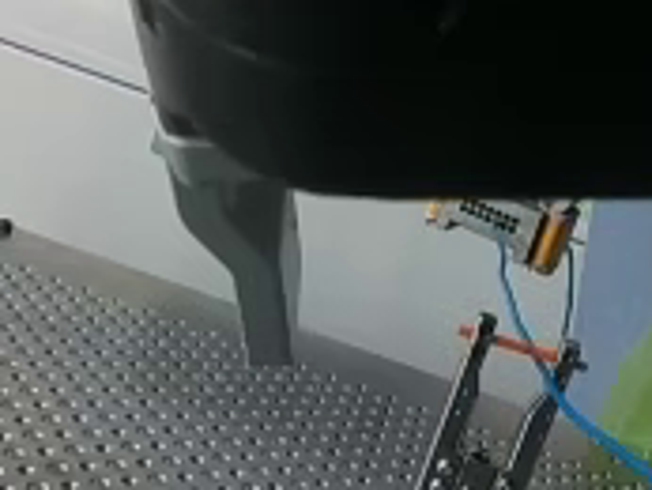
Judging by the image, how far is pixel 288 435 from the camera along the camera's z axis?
1.997ft

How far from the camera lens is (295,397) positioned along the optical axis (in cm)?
65.8

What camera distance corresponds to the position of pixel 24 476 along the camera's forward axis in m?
0.496

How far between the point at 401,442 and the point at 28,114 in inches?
29.50

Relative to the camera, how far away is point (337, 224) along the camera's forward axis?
1.217 meters

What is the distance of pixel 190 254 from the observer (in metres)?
1.259

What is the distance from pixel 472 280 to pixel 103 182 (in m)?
0.410

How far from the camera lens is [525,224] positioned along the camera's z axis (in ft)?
1.630

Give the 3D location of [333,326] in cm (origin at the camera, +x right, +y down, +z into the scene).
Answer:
(0.8, 8.9, 124.8)

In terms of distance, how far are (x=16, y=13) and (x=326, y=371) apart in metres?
0.771

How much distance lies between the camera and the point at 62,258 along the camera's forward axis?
763 mm

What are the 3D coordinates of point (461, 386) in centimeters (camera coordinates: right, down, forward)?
(4.0, 4.2, 33.6)

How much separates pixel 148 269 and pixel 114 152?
0.431 feet

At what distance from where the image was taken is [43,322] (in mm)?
658

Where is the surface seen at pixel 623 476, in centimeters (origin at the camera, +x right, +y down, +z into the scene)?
(18.5, 14.4, 69.5)

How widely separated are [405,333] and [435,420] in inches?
21.39

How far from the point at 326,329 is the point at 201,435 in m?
0.675

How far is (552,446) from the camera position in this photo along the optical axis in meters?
0.708
